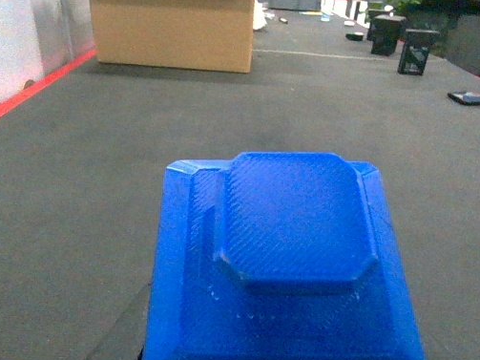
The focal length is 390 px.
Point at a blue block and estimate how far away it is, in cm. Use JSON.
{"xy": [281, 305], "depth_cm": 6.3}
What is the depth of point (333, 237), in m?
0.064
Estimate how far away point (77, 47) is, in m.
1.223
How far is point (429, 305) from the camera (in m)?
0.389
